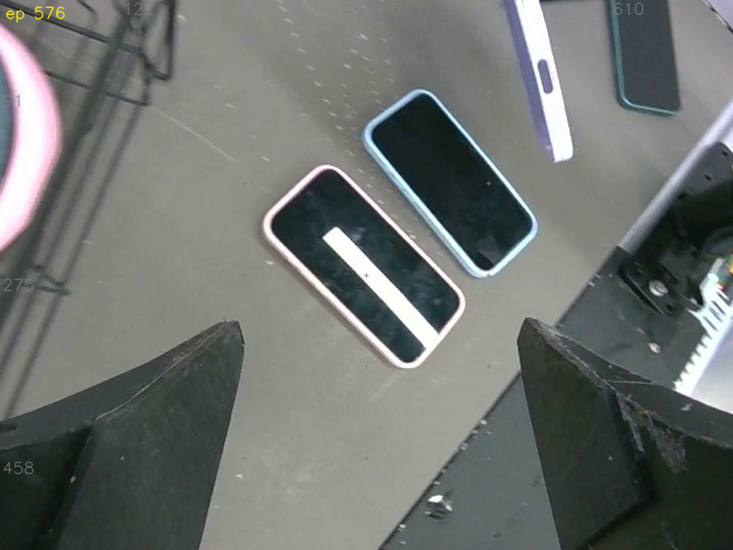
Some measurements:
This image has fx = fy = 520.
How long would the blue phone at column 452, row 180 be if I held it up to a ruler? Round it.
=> 6 inches.
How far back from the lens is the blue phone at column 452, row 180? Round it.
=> 16 inches.
